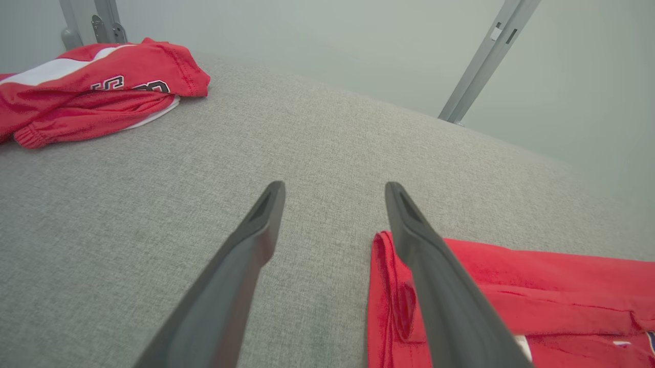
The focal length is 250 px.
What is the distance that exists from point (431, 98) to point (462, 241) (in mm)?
599

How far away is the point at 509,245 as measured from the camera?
224 millimetres

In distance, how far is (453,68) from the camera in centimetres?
64.0

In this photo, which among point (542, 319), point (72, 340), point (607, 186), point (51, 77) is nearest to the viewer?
point (72, 340)

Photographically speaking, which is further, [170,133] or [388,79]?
[388,79]

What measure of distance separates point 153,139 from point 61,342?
0.159 meters

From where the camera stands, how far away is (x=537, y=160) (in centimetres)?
38.7

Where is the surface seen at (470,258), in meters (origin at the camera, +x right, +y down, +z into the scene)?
(0.104, 0.060, 0.181)

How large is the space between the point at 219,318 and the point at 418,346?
5.15 inches

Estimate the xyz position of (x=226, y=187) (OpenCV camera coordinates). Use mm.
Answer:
(-81, 9, 201)

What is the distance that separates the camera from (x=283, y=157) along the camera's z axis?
0.239m

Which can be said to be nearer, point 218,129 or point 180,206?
point 180,206

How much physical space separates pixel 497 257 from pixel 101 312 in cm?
25.8

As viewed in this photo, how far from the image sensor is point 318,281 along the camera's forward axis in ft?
0.545

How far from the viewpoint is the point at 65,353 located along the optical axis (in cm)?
11.6

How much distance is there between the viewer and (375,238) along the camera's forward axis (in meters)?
0.194

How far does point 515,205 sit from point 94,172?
1.289 feet

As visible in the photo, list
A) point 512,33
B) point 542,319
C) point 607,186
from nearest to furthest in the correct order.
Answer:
point 542,319, point 607,186, point 512,33

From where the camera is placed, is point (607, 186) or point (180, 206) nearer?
point (180, 206)

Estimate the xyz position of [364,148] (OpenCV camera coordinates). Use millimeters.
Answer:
(42, -31, 278)

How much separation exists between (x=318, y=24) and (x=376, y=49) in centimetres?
16.1

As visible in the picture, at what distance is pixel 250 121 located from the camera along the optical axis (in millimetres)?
269

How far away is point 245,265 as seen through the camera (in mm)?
72
